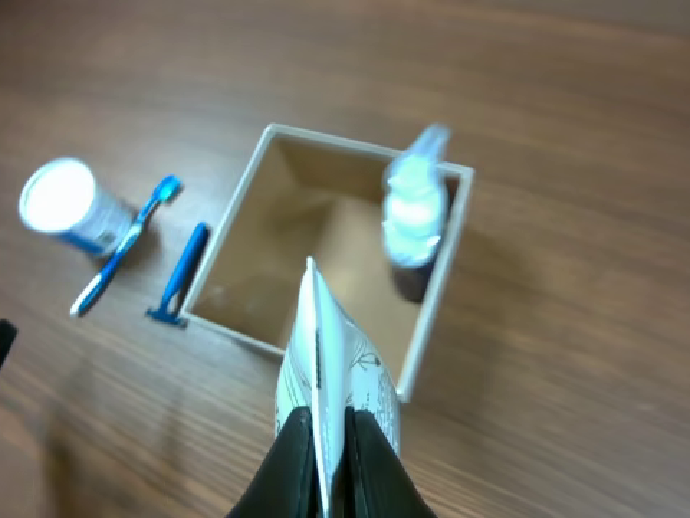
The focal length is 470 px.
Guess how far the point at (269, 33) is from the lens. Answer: 60.0 cm.
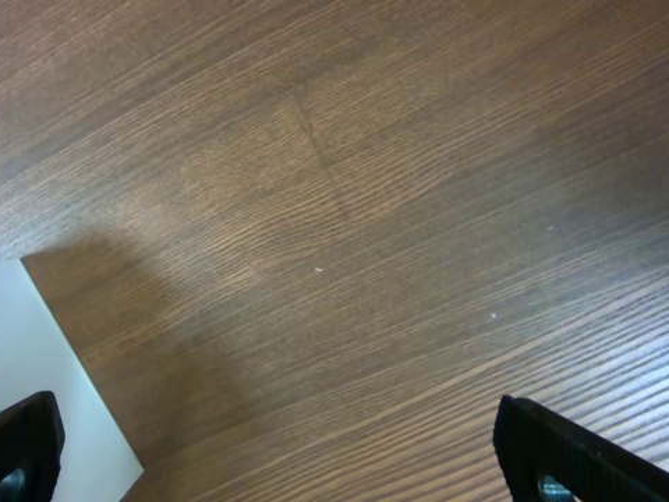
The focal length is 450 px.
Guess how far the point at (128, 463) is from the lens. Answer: 31.0 cm.
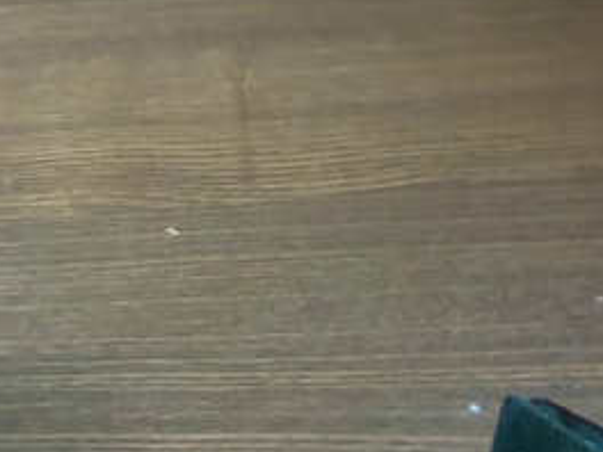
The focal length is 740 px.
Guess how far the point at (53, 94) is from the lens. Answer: 32.8 cm.
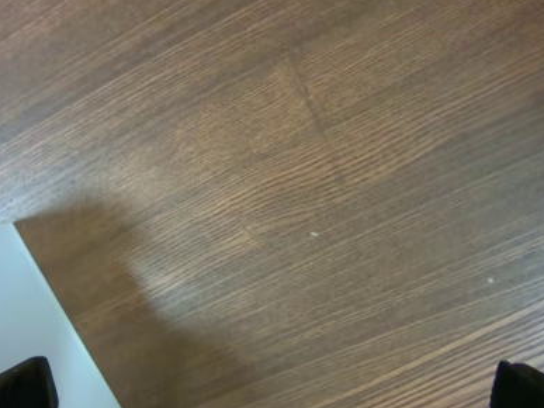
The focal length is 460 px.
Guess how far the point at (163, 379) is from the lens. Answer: 32.7 cm.
